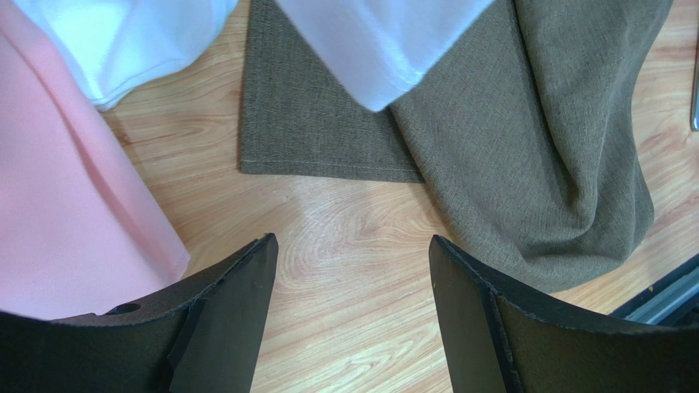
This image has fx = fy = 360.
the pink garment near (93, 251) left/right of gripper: Left.
